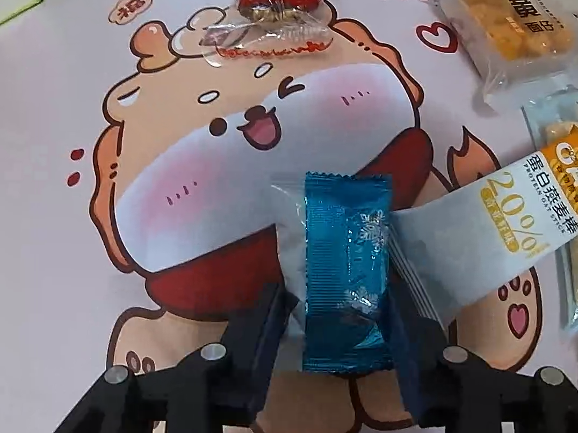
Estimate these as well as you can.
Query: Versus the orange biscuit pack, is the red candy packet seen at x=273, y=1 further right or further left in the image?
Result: left
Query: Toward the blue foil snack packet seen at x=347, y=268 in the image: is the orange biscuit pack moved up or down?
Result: down
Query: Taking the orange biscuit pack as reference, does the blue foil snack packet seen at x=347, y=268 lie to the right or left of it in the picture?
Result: left
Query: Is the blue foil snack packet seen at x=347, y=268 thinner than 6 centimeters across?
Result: yes
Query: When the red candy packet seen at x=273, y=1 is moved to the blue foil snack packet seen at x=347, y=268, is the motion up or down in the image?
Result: down
